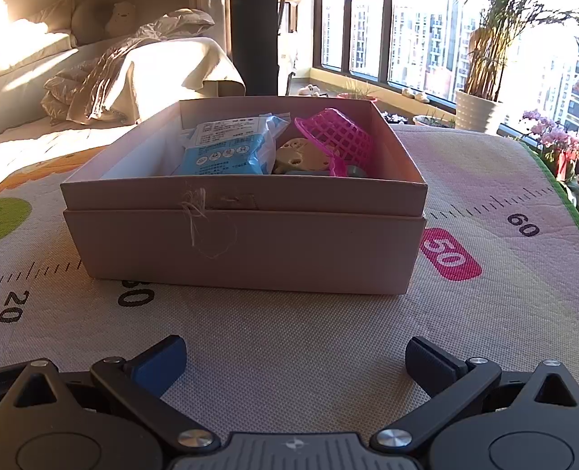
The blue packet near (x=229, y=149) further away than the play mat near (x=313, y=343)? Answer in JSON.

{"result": true}

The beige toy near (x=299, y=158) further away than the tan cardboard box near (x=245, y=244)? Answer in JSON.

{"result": true}

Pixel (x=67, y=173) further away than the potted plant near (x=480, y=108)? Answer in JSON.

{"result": false}

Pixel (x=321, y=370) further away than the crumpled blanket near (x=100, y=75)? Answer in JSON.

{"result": false}

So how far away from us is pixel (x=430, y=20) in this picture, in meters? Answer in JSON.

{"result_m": 2.220}

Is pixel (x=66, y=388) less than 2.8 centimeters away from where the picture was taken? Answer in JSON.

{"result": false}

